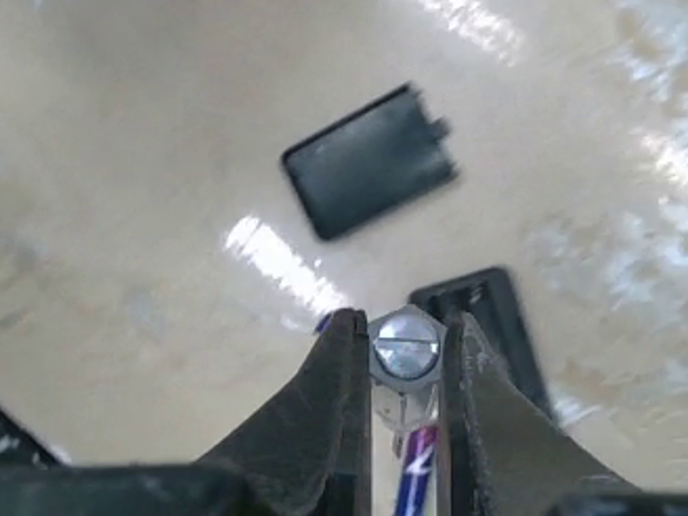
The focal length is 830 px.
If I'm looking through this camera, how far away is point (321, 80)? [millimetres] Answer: Looks like 308 mm.
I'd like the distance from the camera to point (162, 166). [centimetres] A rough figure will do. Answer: Estimated at 33 cm.
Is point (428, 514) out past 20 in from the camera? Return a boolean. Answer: False
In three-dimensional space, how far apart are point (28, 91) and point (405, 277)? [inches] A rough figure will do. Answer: The distance is about 7 in.
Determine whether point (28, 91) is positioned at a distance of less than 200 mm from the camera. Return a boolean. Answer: False
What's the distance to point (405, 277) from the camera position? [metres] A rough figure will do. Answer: About 0.30 m.
